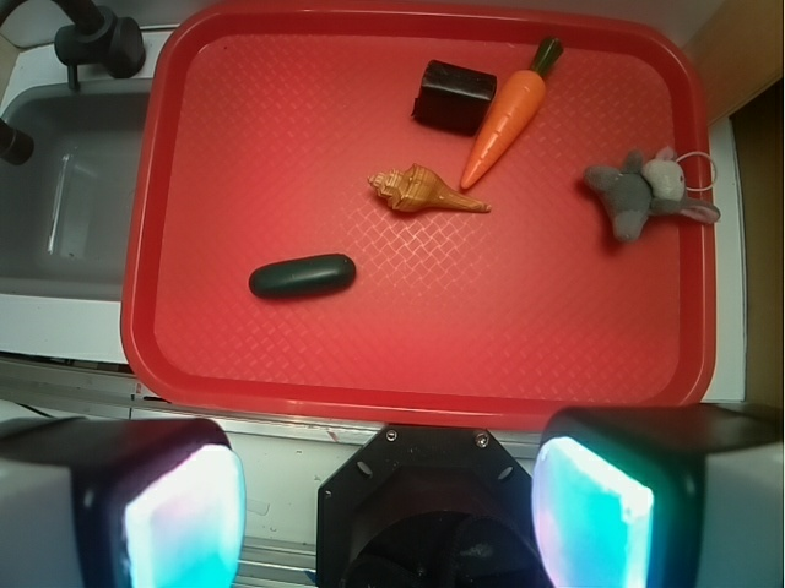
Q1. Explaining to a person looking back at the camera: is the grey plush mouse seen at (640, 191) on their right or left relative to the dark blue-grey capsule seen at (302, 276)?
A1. Left

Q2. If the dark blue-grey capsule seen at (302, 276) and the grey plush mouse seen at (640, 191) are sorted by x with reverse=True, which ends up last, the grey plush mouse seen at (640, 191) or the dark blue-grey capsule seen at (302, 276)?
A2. The dark blue-grey capsule

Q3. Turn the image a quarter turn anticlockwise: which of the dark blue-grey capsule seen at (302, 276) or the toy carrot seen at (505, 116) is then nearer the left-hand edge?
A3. The toy carrot

